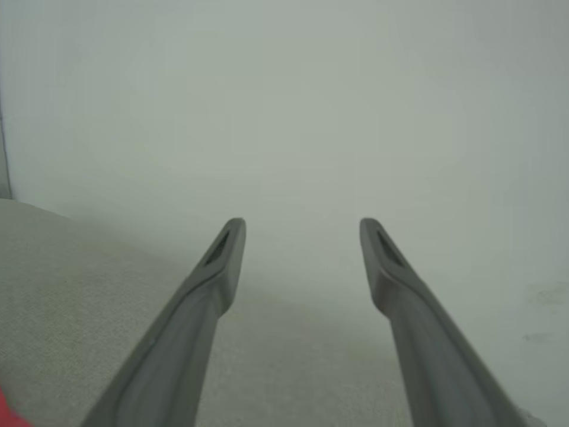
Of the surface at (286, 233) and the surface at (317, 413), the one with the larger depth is the surface at (286, 233).
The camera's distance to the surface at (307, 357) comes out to 0.38 m.
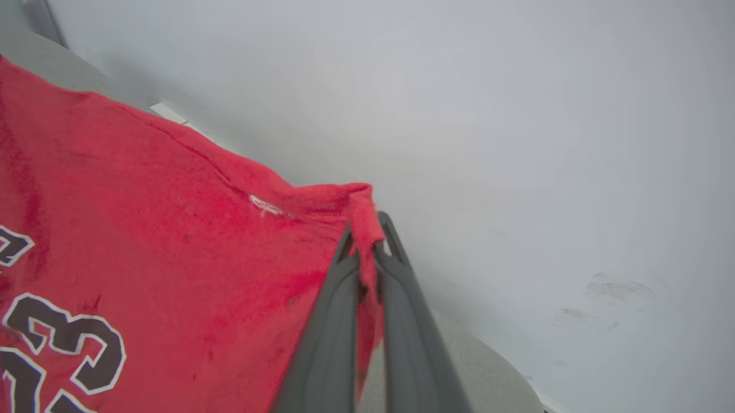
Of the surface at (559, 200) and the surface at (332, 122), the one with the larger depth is the surface at (332, 122).
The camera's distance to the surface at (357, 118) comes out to 0.43 m.
